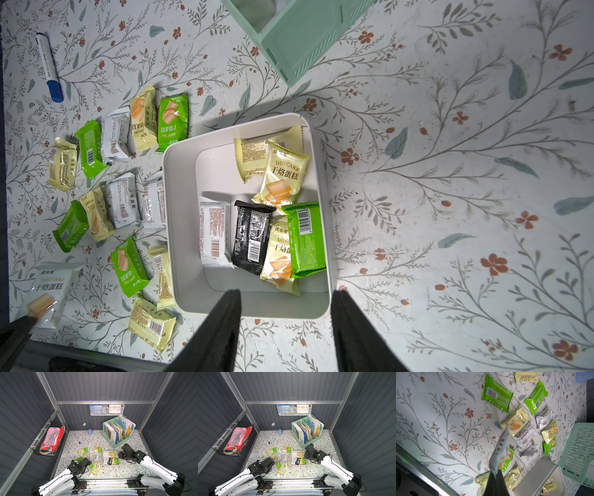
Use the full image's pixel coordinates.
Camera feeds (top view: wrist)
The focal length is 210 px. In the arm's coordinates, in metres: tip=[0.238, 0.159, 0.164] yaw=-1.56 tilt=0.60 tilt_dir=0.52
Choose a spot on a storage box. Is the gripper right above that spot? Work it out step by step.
Storage box: at (256, 311)
Spot straight below the gripper: (324, 248)
Offset right in the picture ≈ -0.073 m
Offset up in the picture ≈ -0.069 m
Picture right, in the arm's axes = (cos(yaw), sin(yaw)) = (cos(-1.56), sin(-1.56)) = (0.011, -1.000)
Picture up, in the arm's axes = (-sin(yaw), cos(yaw)) = (1.000, 0.011)
Move = offset right × picture right + offset up × picture up = -0.073 × (0.011, -1.000) + (-0.069) × (1.000, 0.011) = (-0.070, 0.072) m
New position = tip + move = (0.238, 0.159) + (-0.070, 0.072) = (0.168, 0.231) m
Length of the move = √((-0.070)² + 0.072²) = 0.100 m
Lined up (within 0.02 m)? 0.100 ≥ 0.02, so no
